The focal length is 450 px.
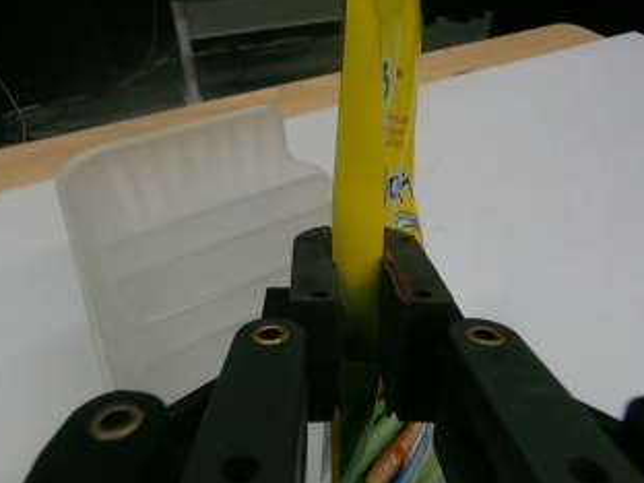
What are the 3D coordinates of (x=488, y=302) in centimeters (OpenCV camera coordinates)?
(10.2, 3.7, 27.8)

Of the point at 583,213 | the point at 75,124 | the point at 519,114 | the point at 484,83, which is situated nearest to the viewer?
the point at 583,213

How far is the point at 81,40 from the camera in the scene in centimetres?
150.9

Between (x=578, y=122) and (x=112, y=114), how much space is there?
5.294ft

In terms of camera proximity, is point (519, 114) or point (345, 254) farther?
point (519, 114)

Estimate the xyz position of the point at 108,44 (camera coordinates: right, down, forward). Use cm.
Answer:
(-76.4, -70.5, 156.6)

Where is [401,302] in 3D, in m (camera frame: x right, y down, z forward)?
(0.014, 0.011, 0.079)

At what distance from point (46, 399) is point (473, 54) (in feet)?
1.83

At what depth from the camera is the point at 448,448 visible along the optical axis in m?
0.07

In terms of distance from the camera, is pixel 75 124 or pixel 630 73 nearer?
pixel 630 73

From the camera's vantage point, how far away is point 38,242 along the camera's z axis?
30.1 cm

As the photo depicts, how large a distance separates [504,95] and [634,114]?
120mm

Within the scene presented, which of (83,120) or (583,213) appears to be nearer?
(583,213)

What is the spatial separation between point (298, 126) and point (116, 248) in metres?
0.23

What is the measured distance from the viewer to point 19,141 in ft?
4.86

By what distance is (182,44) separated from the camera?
1400 millimetres

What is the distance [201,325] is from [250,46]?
1.93 meters

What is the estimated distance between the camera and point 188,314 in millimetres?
221

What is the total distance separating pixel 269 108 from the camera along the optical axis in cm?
25.8

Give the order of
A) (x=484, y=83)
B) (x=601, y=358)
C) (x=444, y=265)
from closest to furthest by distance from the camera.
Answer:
(x=601, y=358)
(x=444, y=265)
(x=484, y=83)

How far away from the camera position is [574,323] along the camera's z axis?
26.9cm

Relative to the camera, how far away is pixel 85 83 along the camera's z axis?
160.6 centimetres

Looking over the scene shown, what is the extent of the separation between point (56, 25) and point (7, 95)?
0.991 ft
